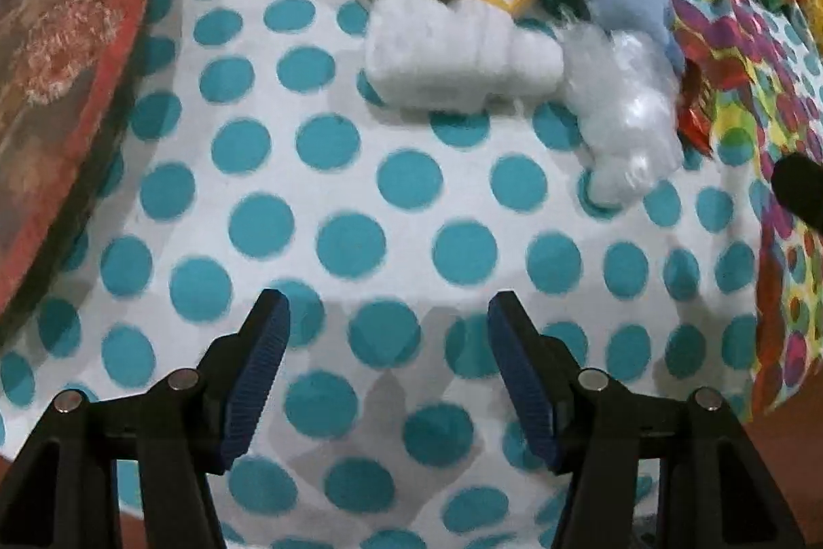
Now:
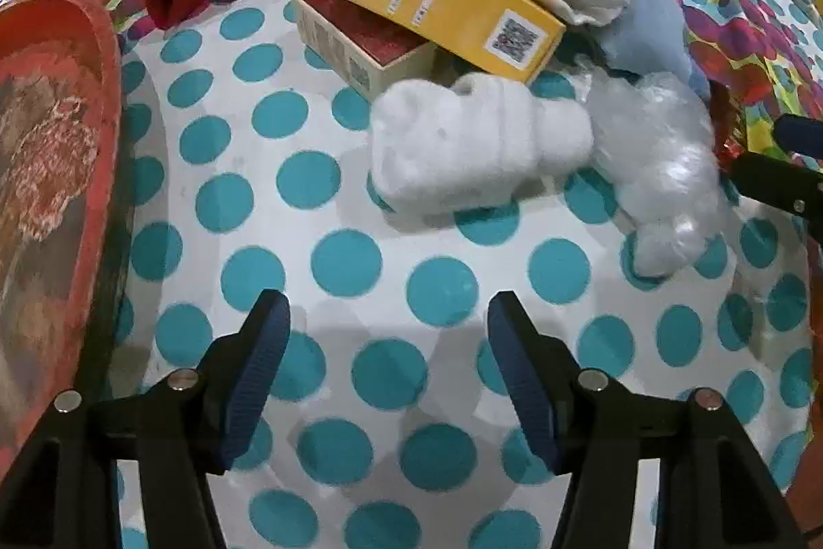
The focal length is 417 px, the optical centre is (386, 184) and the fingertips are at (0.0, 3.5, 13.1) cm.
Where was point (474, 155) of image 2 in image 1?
[454, 53]
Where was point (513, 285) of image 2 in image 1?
[475, 188]
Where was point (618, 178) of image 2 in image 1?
[583, 111]
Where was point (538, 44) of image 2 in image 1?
out of view
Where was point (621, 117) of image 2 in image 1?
[592, 55]
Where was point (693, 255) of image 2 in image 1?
[644, 189]
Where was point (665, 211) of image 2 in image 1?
[621, 144]
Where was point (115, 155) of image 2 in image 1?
[135, 32]
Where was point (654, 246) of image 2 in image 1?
[608, 175]
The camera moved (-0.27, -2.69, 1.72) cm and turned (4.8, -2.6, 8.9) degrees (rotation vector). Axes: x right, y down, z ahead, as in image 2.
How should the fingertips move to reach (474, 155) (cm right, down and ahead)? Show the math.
Same point in image 1: (454, 53)
Lens distortion: small
Corrected for the turn = (454, 53) rotated by (-4.8, 2.6, -8.9) degrees = (454, 79)
Disparity in y = 79 - 155 = -76 px
Pixels from centre = 79 - 184 = -105 px
Depth = (focal length · move down - pixels from centre · move ahead) / disparity = (417 · (-2.69) - (-105) · 1.72) / (-76) = (-1121.73 - (-180.6)) / (-76) = -941.13 / (-76) = 12.4 cm
Right of the camera = (x - centre x) · depth / focal length = (474 - 386) · 12.4 / 417 = 2.6 cm
Down from the camera = (y - centre y) · depth / focal length = (155 - 184) · 12.4 / 417 = -0.9 cm
Offset = (right, down, depth) - fingertips = (2.6, -0.9, 12.4) - (0.0, 3.5, 13.1) = (2.6, -4.4, -0.7) cm
Between the fingers? no
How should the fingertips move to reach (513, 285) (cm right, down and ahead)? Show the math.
Same point in image 1: (475, 188)
Lens distortion: too large to triangulate
Estimated depth ≈ 13.6 cm
Right of the camera ≈ 4.3 cm
Down from the camera ≈ 3.5 cm
Offset = (right, down, depth) - fingertips = (4.3, 3.5, 13.6) - (0.0, 3.5, 13.1) = (4.3, 0.0, 0.5) cm
Between the fingers? maybe
